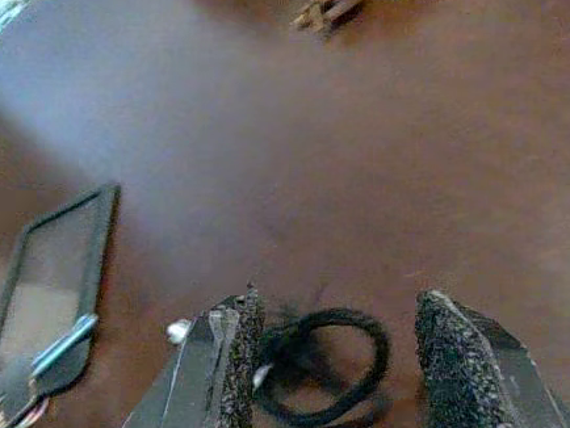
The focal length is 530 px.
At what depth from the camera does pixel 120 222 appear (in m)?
0.258

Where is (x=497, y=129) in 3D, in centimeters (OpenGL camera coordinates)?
(6.8, 2.7, -17.1)

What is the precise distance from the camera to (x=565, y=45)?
180 mm

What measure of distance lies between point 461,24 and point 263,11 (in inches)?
5.49

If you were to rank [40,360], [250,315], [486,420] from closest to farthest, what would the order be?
[486,420] < [250,315] < [40,360]

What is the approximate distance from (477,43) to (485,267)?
0.102 meters

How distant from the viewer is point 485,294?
13.6 cm

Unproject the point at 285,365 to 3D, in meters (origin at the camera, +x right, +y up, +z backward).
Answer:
(0.000, -0.044, -0.152)

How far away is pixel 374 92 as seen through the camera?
0.216 metres

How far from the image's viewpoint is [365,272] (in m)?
0.159

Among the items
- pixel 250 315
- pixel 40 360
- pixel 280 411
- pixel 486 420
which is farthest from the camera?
pixel 40 360

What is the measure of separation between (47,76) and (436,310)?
44.2 centimetres

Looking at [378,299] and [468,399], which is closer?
[468,399]

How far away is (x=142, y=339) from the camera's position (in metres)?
0.197

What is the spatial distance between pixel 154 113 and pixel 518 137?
205 millimetres

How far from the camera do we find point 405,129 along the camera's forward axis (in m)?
0.194

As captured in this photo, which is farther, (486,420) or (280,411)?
(280,411)

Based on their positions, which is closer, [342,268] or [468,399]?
[468,399]

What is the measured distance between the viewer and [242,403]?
0.273 ft

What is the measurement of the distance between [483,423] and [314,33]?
23.0 cm

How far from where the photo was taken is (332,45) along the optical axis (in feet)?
0.830

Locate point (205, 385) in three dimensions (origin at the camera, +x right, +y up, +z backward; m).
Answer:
(-0.012, -0.025, -0.076)

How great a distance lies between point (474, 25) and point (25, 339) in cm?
23.2
